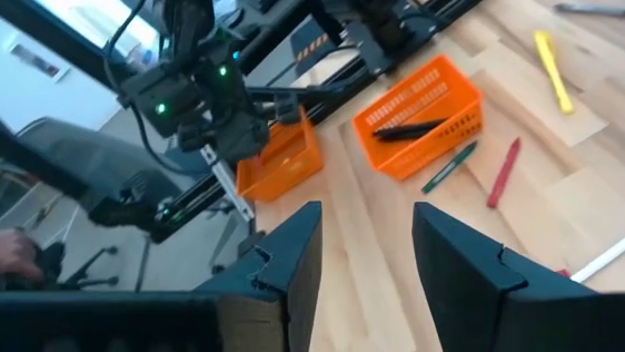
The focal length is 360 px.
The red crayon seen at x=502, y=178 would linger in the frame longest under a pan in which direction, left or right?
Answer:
right
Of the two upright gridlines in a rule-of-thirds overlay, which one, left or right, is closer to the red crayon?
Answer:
right
